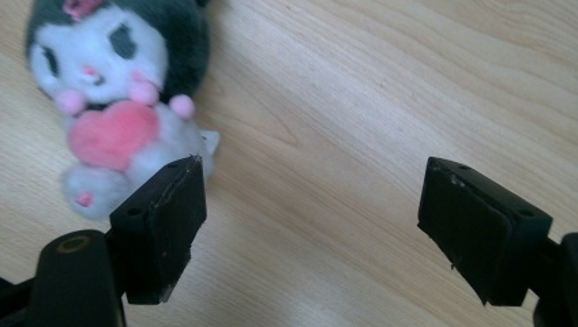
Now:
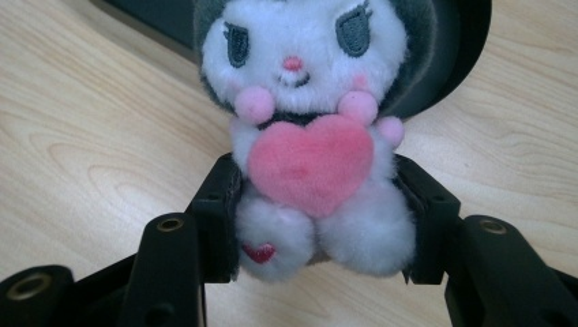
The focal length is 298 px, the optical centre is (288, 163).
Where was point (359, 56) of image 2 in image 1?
moved
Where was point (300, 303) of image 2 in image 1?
[270, 128]
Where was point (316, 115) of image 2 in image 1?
moved
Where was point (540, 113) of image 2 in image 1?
out of view
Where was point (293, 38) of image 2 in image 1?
moved
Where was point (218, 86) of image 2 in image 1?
moved
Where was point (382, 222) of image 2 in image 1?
moved
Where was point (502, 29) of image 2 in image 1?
out of view
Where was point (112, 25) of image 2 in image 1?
out of view
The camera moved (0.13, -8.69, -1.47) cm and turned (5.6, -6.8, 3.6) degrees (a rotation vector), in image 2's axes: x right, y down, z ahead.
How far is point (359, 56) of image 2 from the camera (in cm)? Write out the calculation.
In image 1: it moved, so can't triangulate
Depth by eye: about 6.3 cm
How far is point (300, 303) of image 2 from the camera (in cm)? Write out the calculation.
In image 1: (270, 128)
Lens distortion: small
Without the rotation = (270, 128) rotated by (-5.6, 6.8, -3.6) degrees = (304, 157)
Disparity in y = 157 - 303 = -146 px
Pixels from centre = 157 - 163 = -6 px
Depth = (focal length * move down - pixels from centre * move ahead) / disparity = (298 * (-8.69) - (-6) * (-1.47)) / (-146) = (-2589.62 - 8.82) / (-146) = -2598.44 / (-146) = 17.8 cm
